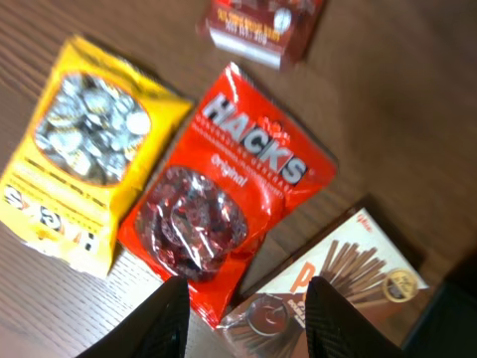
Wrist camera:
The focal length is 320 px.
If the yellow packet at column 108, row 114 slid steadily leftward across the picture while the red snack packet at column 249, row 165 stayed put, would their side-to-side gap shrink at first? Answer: no
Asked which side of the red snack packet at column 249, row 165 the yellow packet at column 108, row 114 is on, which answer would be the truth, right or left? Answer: left
